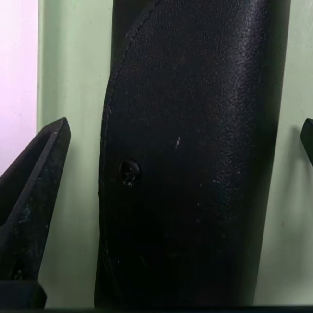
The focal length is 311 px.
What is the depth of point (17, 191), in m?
0.085
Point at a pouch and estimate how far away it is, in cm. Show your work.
Position in the image: (188, 135)
Endpoints: (101, 128), (275, 144)
Span in the image = sqrt((275 - 101)^2 + (144 - 128)^2) = 175 px
Actual span ≈ 6.8 cm
Distance = focal length * actual span / span in the image = 311 * 6.8 / 175 = 12.1 cm
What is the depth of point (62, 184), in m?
0.161
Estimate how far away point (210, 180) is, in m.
0.110
